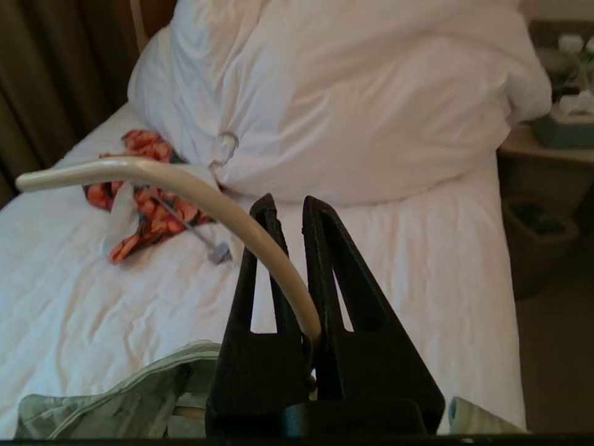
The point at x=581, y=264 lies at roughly 157.2 centimetres from the camera.
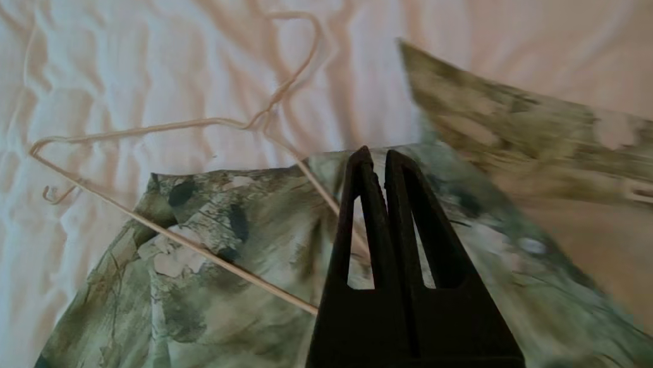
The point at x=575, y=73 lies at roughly 29.6 centimetres from the camera.
